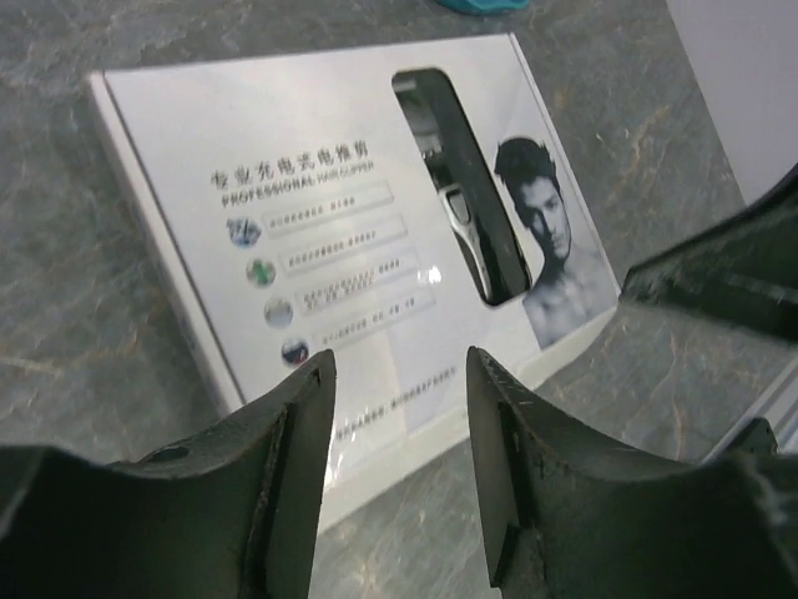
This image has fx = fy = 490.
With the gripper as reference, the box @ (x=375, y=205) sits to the left.
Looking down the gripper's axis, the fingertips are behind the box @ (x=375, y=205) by 12.6 cm.
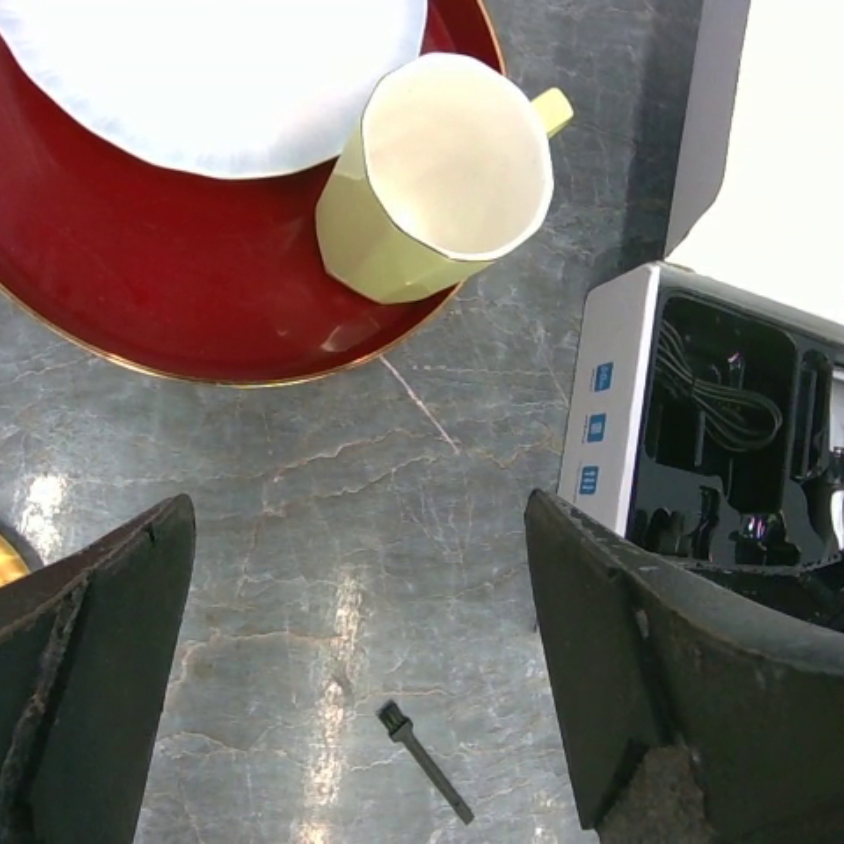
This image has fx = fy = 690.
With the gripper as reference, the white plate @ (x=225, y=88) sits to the left.
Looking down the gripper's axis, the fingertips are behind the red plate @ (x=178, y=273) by 19.4 cm.
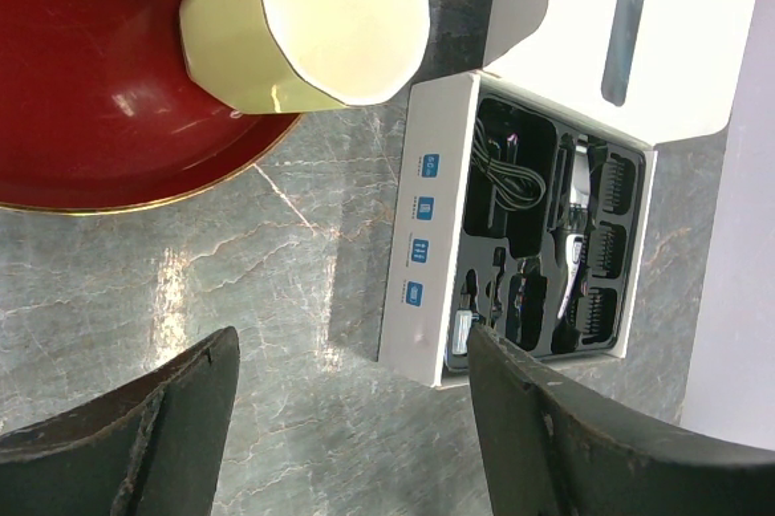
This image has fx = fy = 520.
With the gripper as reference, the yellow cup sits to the left.
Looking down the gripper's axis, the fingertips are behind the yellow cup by 10.2 cm.
